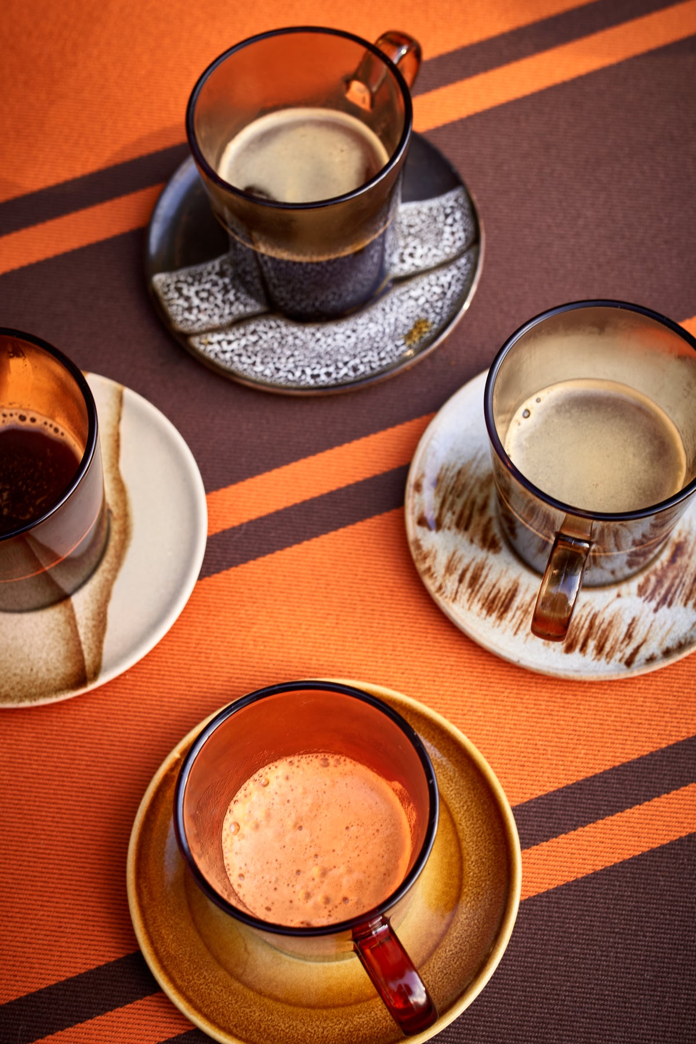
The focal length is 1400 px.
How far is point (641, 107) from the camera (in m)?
0.52
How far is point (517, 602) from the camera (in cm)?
45.0
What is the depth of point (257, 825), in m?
0.42
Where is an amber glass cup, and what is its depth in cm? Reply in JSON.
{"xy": [315, 734], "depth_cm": 42.4}
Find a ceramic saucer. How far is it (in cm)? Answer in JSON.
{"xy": [327, 344], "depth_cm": 48.5}
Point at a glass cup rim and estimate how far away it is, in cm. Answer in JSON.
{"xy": [292, 689], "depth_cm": 40.3}
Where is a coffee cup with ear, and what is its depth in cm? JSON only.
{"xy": [315, 828], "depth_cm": 41.8}
